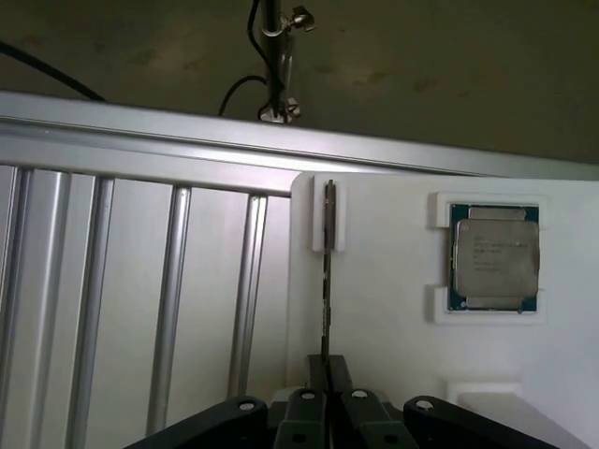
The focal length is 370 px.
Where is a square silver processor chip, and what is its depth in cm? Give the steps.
Position in the image: (496, 252)
Edge pixels: (454, 258), (538, 258)
Span in pixels = 538 - 454 = 84 px
True span ~ 4.1 cm
Distance = focal length * true span / span in pixels = 370 * 4.1 / 84 = 18.1 cm
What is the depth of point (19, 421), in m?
0.18
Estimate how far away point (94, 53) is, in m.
1.03
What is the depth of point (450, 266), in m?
0.18
